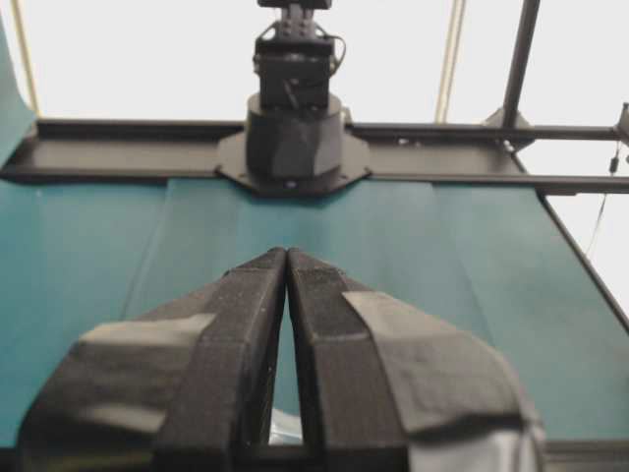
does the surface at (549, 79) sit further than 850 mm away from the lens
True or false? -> true
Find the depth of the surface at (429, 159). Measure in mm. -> 865 mm
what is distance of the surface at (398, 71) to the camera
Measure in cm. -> 123.6 cm
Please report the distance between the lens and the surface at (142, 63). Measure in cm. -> 124.8 cm
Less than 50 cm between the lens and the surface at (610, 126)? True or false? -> false
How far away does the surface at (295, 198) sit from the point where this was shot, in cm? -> 76.4 cm
